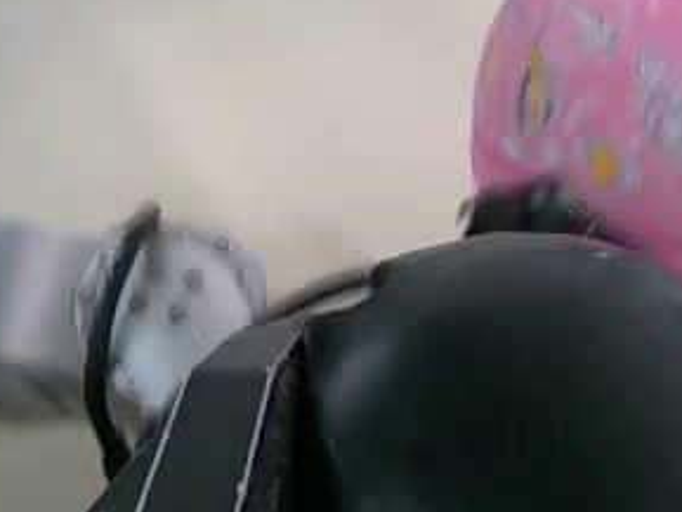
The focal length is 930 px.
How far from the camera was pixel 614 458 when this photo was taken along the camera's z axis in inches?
2.66

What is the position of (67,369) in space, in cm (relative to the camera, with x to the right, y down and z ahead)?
(-7.9, 3.3, 27.4)

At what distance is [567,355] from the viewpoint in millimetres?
72

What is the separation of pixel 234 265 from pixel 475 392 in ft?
0.697

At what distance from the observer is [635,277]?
0.267 ft

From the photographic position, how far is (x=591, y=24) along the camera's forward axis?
24.6 centimetres

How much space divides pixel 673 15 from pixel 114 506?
0.212 metres

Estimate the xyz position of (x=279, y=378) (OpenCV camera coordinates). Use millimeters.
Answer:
(-5, 10, 78)

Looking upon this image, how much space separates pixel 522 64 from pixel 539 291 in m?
0.197

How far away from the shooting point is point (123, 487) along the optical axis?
0.221 ft

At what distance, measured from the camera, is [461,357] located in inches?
2.90

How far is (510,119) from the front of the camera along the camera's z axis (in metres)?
0.269

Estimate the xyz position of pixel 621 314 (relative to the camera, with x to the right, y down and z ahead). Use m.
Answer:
(0.024, 0.005, 0.076)

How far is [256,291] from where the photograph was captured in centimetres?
28.1

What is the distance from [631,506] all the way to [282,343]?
0.034 m

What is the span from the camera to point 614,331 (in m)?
0.074

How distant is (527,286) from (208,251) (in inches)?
8.19

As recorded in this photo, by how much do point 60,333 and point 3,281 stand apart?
0.023 meters
